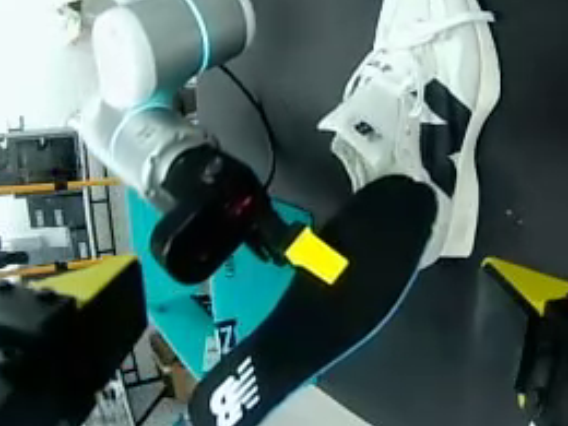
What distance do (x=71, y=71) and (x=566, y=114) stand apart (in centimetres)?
316.3

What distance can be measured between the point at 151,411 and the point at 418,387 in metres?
3.55

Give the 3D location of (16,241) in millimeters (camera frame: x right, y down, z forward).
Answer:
(-1733, 276, 2654)

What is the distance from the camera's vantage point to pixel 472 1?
0.34 metres

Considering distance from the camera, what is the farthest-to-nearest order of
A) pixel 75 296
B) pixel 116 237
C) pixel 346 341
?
pixel 116 237
pixel 346 341
pixel 75 296

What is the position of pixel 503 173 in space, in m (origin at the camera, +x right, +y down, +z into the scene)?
(0.195, -0.028, 0.377)

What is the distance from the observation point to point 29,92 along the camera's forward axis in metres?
2.70

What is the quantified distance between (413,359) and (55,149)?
2.69 meters

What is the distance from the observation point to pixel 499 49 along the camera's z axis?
1.148 feet

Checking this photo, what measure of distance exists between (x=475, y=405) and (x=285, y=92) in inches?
18.95

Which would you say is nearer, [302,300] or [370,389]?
[302,300]

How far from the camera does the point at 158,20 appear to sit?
0.41 metres

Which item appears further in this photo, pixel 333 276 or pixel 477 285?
pixel 477 285

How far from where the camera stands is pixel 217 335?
58.4 cm

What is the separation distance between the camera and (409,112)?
0.35 meters

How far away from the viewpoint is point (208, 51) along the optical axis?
0.45m

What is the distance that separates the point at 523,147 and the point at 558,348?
13.11 inches

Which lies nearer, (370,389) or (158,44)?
(158,44)

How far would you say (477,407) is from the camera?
448 millimetres

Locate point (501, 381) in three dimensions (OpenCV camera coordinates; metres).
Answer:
(0.215, 0.185, 0.416)

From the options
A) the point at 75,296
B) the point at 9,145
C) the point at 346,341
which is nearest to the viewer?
the point at 75,296

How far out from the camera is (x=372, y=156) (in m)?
0.34

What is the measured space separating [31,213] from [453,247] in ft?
9.31
